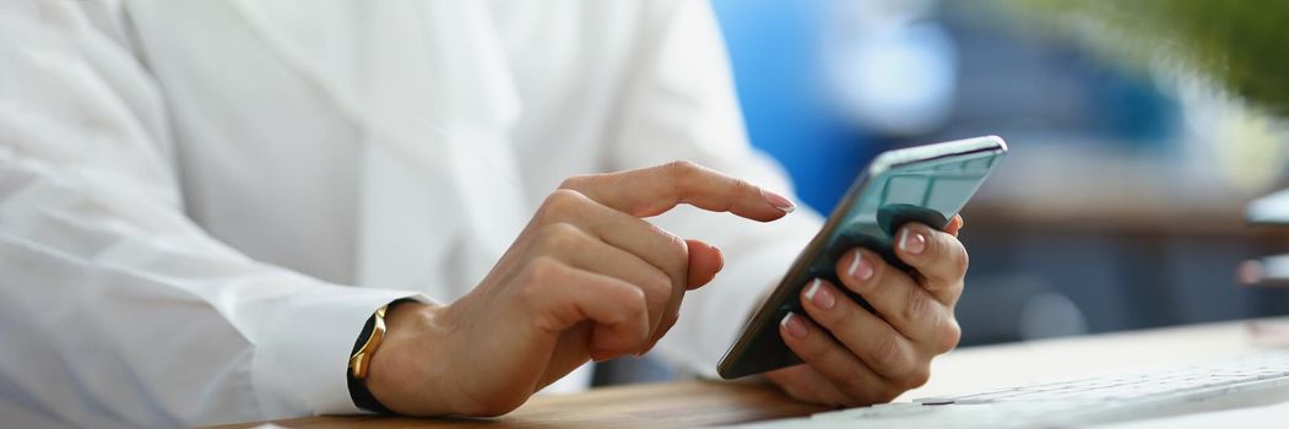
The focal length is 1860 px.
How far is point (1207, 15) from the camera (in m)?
0.975
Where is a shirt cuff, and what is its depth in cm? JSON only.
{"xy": [313, 348], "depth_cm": 82.1}
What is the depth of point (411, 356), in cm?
78.1
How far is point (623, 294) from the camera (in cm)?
73.9
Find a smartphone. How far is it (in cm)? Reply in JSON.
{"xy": [868, 228], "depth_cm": 76.4}
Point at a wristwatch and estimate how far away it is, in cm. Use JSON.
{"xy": [364, 362], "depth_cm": 80.1}
